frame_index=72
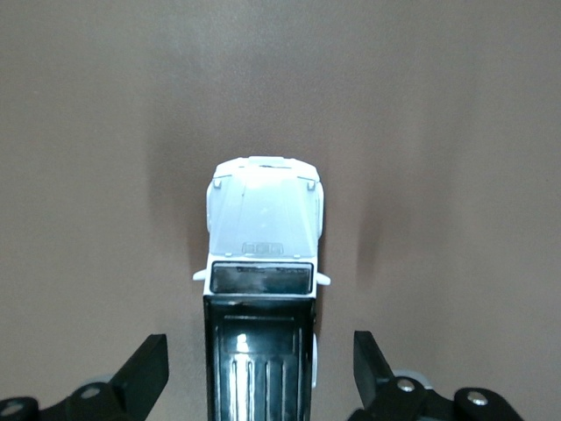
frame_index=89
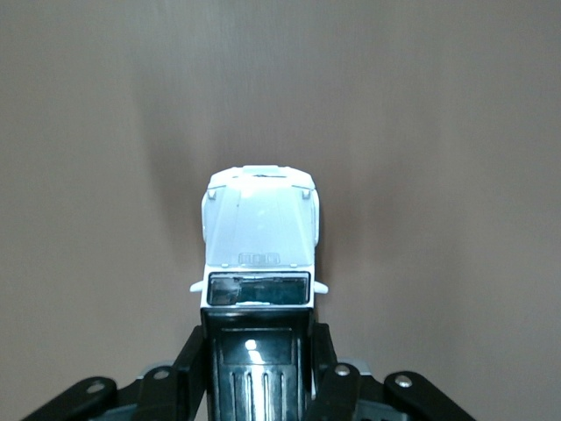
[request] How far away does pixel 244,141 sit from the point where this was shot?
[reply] ~162mm.
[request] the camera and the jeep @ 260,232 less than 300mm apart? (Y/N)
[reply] Y.
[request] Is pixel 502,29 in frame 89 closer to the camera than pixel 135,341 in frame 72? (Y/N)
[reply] Y.
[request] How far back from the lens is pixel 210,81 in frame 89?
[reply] ~156mm.
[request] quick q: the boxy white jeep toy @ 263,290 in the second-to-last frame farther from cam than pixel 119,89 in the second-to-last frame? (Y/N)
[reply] N.
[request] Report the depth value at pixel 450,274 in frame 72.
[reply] ~179mm.
